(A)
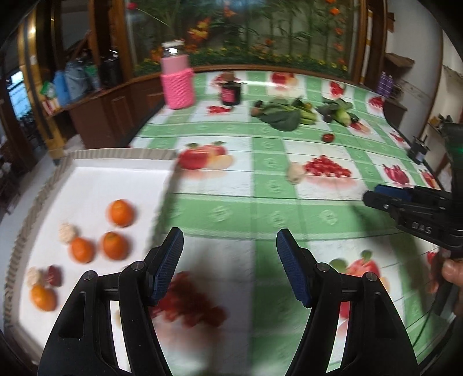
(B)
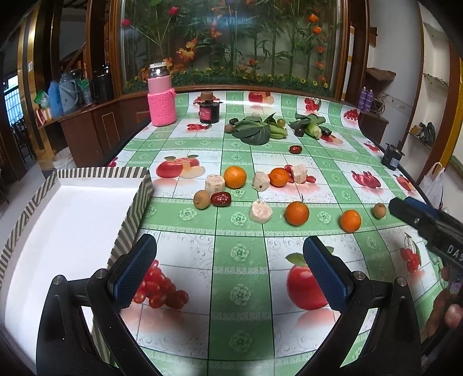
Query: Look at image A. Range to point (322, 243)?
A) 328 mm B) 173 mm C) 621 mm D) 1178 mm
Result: B) 173 mm
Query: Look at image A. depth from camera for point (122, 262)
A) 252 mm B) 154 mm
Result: B) 154 mm
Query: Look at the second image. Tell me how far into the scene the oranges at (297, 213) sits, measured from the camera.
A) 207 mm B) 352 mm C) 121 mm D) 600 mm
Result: A) 207 mm
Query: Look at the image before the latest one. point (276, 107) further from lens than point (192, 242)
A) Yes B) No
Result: A) Yes
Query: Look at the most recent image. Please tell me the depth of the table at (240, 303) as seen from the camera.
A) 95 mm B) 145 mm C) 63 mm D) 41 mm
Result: B) 145 mm
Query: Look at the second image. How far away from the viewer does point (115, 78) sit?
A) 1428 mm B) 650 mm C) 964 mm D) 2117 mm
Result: C) 964 mm
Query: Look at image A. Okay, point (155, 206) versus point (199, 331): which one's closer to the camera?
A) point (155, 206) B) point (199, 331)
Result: B) point (199, 331)
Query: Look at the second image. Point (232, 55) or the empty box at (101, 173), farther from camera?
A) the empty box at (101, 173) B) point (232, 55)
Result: B) point (232, 55)
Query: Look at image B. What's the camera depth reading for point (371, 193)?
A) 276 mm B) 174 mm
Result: A) 276 mm
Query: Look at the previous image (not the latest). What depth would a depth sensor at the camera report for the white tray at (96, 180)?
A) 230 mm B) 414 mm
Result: A) 230 mm
